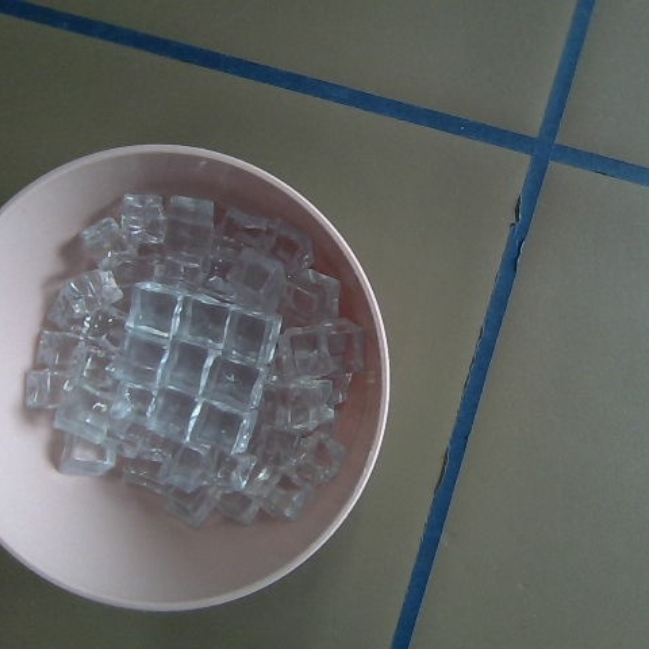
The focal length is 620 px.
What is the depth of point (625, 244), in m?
0.353
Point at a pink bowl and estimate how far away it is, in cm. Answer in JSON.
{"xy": [92, 534], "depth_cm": 30.7}
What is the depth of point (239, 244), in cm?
31.6
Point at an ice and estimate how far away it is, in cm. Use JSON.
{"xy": [84, 459], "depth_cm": 32.1}
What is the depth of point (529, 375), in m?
0.356
